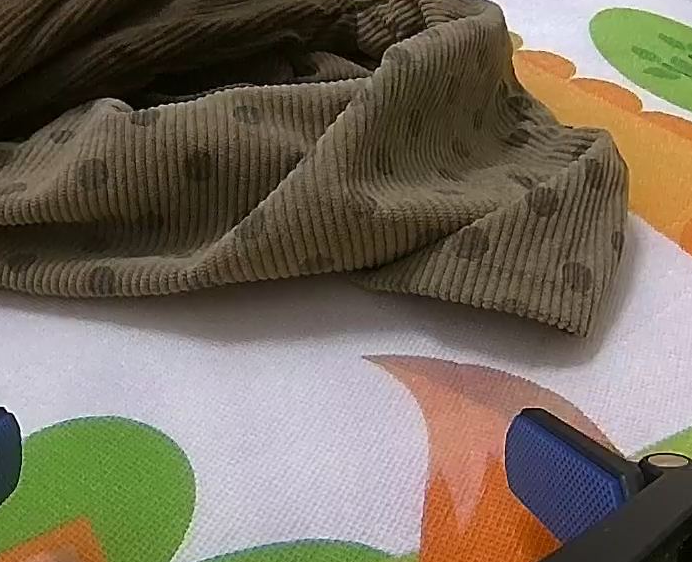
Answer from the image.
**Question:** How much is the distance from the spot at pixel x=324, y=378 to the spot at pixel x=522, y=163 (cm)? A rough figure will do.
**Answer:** 11 cm

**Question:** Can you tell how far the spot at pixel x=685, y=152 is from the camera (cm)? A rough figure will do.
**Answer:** 29 cm

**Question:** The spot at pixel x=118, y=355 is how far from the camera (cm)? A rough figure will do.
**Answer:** 21 cm

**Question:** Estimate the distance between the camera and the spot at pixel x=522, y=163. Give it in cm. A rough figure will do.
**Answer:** 25 cm

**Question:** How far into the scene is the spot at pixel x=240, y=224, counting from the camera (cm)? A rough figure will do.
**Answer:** 22 cm

